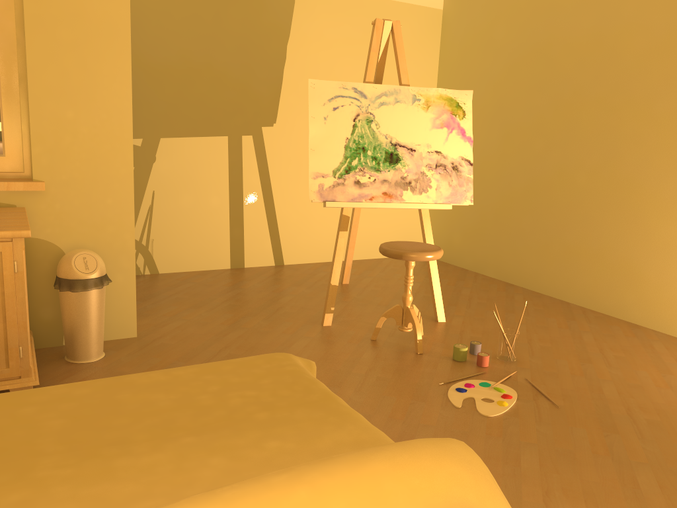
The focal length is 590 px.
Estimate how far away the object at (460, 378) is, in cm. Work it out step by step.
Endpoints: (439, 385), (485, 372)
Physical size ≈ 23.0 cm
Size in pixels = sqrt((485 - 439)^2 + (385 - 372)^2) = 48 px
Distance from the camera = focal length * physical size / size in pixels = 590 * 23.0 / 48 = 282.7 cm
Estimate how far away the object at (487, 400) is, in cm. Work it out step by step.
Endpoints: (448, 390), (514, 404)
Physical size ≈ 30.4 cm
Size in pixels = sqrt((514 - 448)^2 + (404 - 390)^2) = 67 px
Distance from the camera = focal length * physical size / size in pixels = 590 * 30.4 / 67 = 267.7 cm
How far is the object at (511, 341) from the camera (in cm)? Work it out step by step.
Endpoints: (509, 327), (506, 361)
Physical size ≈ 17.7 cm
Size in pixels = sqrt((509 - 506)^2 + (361 - 327)^2) = 34 px
Distance from the camera = focal length * physical size / size in pixels = 590 * 17.7 / 34 = 307.1 cm
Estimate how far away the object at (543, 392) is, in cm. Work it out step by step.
Endpoints: (526, 378), (559, 408)
Physical size ≈ 20.5 cm
Size in pixels = sqrt((559 - 526)^2 + (408 - 378)^2) = 45 px
Distance from the camera = focal length * physical size / size in pixels = 590 * 20.5 / 45 = 268.8 cm
